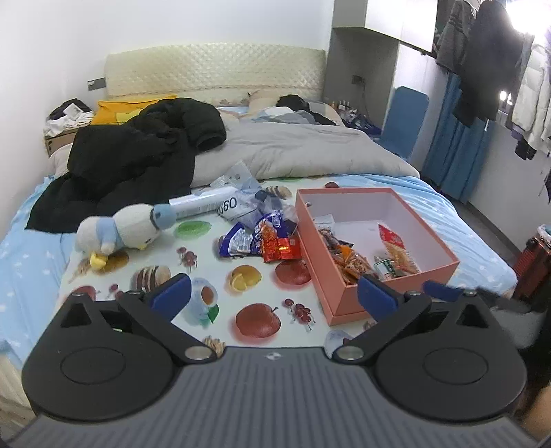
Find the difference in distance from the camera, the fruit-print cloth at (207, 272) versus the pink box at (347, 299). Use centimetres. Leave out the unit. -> 13.8
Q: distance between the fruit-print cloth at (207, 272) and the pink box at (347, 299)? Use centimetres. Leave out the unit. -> 31.3
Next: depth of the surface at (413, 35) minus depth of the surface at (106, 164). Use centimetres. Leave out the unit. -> 77.3
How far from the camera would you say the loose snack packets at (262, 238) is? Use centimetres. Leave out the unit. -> 62.2
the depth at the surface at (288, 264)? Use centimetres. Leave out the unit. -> 60.7
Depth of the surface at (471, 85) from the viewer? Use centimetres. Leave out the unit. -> 97.5
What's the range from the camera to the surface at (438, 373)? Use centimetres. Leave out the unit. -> 4.5
